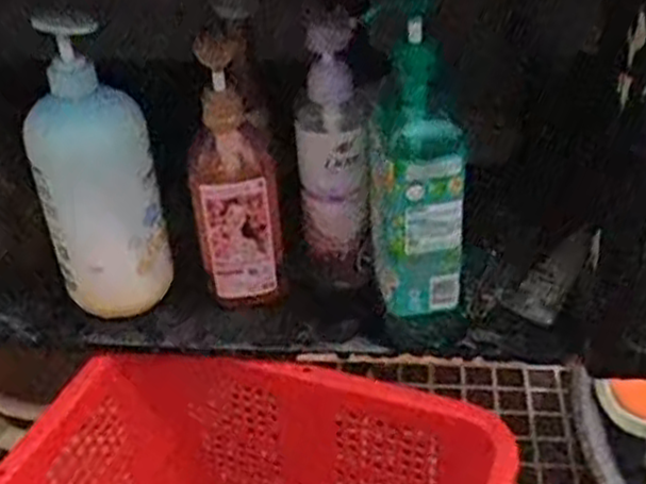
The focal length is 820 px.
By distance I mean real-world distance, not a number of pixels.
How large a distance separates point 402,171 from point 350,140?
8.9 cm

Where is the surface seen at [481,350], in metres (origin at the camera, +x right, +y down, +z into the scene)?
(0.132, 0.090, 0.677)

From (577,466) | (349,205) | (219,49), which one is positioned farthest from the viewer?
(577,466)

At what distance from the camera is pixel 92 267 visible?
684mm

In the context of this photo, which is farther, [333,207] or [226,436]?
[226,436]

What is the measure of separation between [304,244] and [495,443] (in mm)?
237

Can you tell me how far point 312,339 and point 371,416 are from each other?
82 millimetres

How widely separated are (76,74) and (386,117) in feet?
0.785

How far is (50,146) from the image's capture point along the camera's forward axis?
641 millimetres

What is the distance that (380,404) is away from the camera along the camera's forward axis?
0.671 metres

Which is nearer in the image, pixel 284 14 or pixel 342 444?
pixel 284 14

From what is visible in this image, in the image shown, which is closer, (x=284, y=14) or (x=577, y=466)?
(x=284, y=14)

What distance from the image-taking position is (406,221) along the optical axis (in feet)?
1.953

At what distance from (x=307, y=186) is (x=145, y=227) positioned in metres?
0.140

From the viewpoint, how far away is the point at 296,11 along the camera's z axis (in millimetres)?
617

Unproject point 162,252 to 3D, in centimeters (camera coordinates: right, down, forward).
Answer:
(-13.7, 0.9, 70.0)

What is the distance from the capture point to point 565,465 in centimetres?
96.5

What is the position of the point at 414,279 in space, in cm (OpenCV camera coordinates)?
(7.1, 2.9, 63.3)

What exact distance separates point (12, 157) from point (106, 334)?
17.1 cm

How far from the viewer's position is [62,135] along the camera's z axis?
25.23 inches

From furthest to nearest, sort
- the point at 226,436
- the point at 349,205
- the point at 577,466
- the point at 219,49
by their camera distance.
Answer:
the point at 577,466 > the point at 226,436 > the point at 349,205 > the point at 219,49

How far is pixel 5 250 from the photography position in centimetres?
72.7

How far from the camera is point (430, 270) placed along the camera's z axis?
628 millimetres
